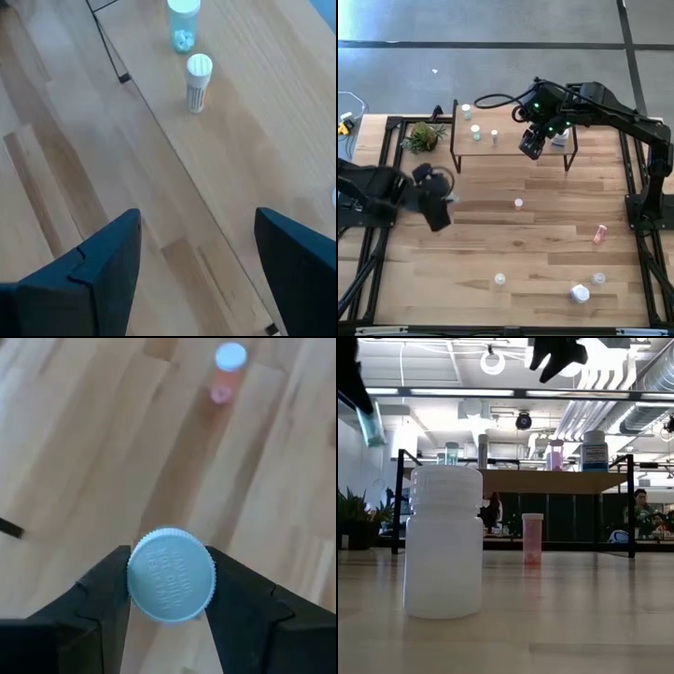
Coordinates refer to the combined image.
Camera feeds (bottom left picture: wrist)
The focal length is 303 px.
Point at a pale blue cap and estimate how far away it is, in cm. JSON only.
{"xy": [170, 574], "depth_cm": 8.6}
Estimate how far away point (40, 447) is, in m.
0.329
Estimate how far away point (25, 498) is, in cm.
31.4
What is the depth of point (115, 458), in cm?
31.7
